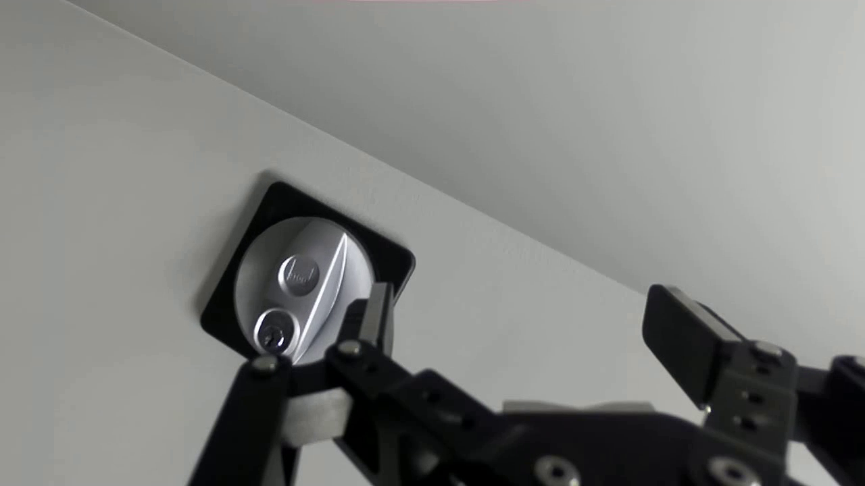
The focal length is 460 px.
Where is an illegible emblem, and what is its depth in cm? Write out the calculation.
Pixel: (299, 275)
Endpoints: (301, 255), (301, 295)
Size in the image = 295 - 255 = 40 px
Real size ≈ 2.0 cm
Distance = focal length × real size / size in the image = 460 × 2.0 / 40 = 23.0 cm
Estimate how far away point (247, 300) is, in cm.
23.4
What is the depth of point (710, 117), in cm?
37.5
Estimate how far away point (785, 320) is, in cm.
33.5
